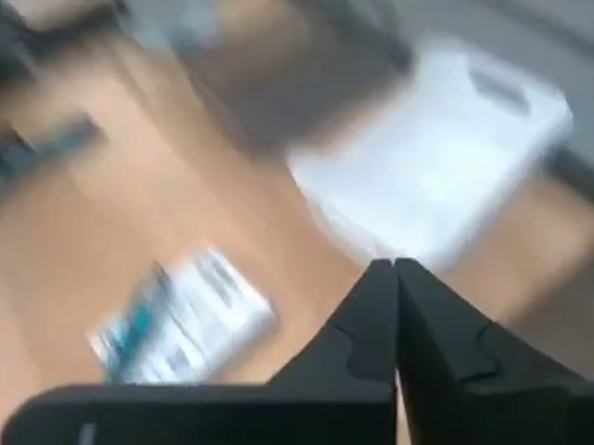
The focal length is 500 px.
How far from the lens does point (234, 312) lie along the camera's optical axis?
1.249 feet

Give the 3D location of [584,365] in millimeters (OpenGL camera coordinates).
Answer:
(201, -100, -332)

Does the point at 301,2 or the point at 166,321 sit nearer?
the point at 166,321

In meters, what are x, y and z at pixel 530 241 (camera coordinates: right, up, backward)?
(0.192, -0.016, -0.392)

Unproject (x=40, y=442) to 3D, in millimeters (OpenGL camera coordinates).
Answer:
(-18, -16, -37)

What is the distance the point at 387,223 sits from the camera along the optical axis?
35.1cm

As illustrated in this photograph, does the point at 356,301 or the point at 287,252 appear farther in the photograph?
the point at 287,252

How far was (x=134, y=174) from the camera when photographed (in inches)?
19.63

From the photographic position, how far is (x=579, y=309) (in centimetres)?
35.4

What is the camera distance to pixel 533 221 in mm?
402

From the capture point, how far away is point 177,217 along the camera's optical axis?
0.46 m

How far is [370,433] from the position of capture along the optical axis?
0.04 metres

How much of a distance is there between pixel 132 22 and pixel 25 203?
10.44 inches

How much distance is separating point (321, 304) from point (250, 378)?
75 millimetres

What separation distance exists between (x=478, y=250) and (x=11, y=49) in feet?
1.86

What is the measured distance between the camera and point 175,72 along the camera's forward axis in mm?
579

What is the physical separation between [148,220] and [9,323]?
0.13 metres

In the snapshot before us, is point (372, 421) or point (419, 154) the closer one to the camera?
point (372, 421)

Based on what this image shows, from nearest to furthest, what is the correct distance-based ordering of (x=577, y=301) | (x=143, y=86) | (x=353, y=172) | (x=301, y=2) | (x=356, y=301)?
(x=356, y=301)
(x=577, y=301)
(x=353, y=172)
(x=143, y=86)
(x=301, y=2)

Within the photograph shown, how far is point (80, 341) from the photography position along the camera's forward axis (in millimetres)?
407

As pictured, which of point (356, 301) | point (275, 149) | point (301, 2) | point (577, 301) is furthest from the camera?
point (301, 2)

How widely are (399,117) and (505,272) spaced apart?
16.2 cm
